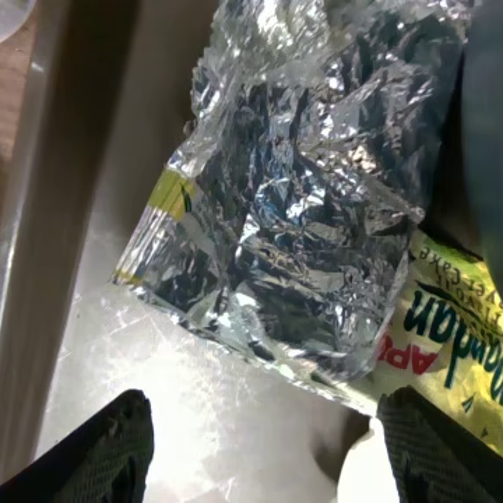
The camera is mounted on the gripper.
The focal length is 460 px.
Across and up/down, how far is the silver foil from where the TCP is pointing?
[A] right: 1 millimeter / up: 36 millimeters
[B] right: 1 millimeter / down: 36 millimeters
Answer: A
